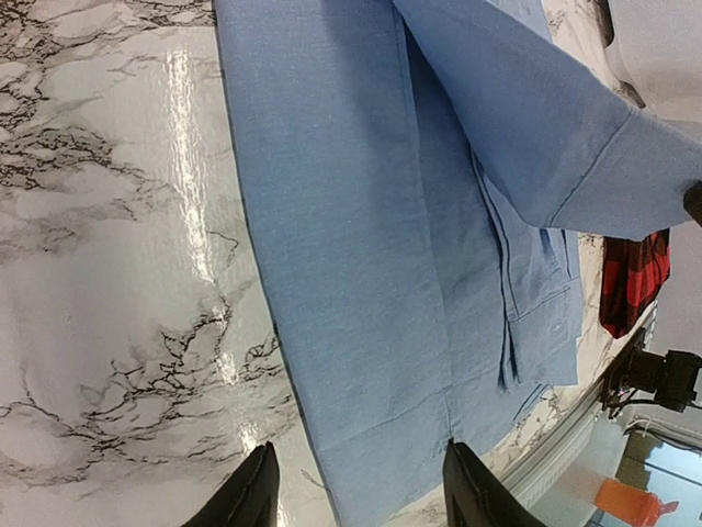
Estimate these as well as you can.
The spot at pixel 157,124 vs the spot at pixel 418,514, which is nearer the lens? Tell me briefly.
The closer one is the spot at pixel 157,124.
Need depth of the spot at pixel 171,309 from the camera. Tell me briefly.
13.0 cm from the camera.
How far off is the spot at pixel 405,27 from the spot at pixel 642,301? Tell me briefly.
~37.8 cm
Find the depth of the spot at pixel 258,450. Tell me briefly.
That's 8.5 cm.
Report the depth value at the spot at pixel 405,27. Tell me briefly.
16.5 cm.
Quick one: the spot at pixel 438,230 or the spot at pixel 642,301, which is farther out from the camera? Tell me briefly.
The spot at pixel 642,301 is further.
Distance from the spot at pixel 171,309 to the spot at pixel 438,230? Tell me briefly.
Just about 13.6 cm.
